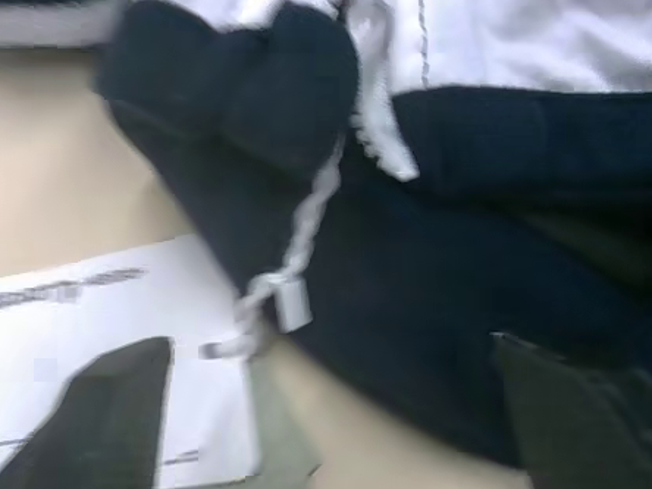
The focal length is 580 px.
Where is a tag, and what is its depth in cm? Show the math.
Position in the image: (292, 307)
Opposite edges: (287, 279), (297, 328)
Span in the image = sqrt((297 - 287)^2 + (328 - 279)^2) = 50 px
Physical span ≈ 1.1 cm
Distance = focal length * physical span / span in the image = 580 * 1.1 / 50 = 12.8 cm
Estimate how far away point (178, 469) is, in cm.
12.2
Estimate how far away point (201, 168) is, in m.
0.117
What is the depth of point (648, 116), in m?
0.107
